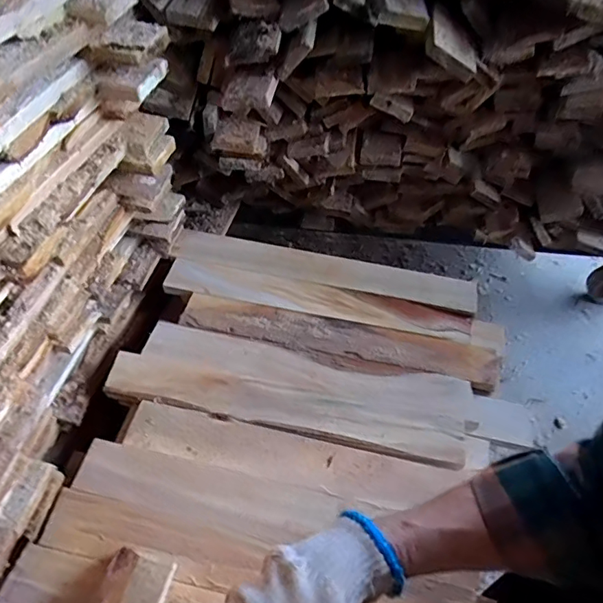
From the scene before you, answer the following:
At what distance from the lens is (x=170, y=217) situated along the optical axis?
2.541ft

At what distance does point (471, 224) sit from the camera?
1082 mm

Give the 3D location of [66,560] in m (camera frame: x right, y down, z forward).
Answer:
(-0.252, 0.277, 0.534)

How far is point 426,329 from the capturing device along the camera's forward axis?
76.1 cm

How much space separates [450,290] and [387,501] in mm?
358

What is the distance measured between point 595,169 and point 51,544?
1064mm

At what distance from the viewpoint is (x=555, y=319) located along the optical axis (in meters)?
1.241

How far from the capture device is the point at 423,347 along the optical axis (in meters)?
0.736

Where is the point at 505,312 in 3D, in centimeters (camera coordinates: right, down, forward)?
(51.5, 2.9, 125.4)

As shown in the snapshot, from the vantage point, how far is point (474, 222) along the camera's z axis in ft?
3.530

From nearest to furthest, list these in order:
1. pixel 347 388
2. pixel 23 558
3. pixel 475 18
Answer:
1. pixel 23 558
2. pixel 347 388
3. pixel 475 18

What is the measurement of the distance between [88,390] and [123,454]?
0.128 metres

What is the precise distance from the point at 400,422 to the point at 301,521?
7.10 inches

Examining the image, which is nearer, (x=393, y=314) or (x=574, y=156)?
(x=393, y=314)

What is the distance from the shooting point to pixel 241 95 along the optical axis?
0.722 m

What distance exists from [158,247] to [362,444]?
45.8cm

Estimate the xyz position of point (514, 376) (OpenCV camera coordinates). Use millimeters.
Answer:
(480, 169, 1120)

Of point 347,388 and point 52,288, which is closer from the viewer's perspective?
point 52,288

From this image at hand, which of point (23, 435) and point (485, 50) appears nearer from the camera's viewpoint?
point (23, 435)

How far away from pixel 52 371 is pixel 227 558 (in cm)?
34.3

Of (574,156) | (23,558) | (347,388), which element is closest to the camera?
(23,558)

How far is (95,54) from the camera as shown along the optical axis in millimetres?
552

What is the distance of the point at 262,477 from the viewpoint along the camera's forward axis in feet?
1.979
